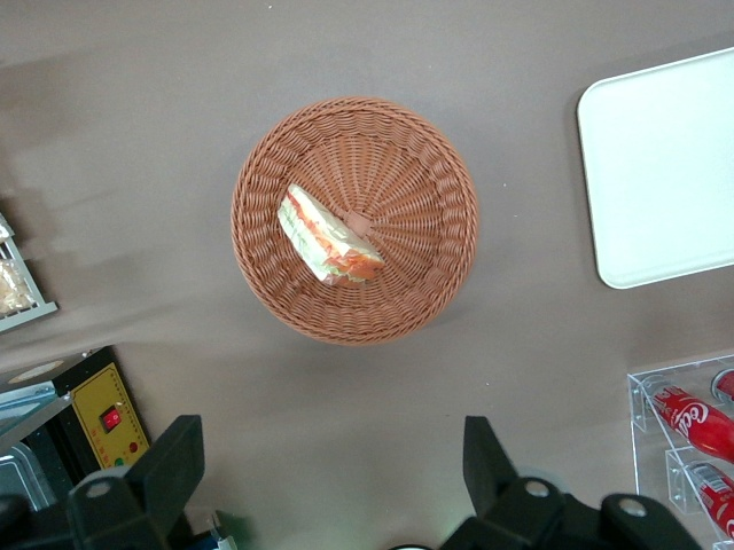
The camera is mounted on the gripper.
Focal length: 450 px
What distance separates the surface at 101,442 from the camera?
55.2 cm
What distance separates the surface at 483,293 from the camera?
60.1 cm
What distance separates the surface at 51,28 from the camera?
53.5 cm
What distance separates the surface at 512,131 from the camera?
55.5 cm
What distance separates the surface at 422,295 from the camera?
56.6 cm
What distance separates the surface at 400,492 from the camera?
66.9 cm
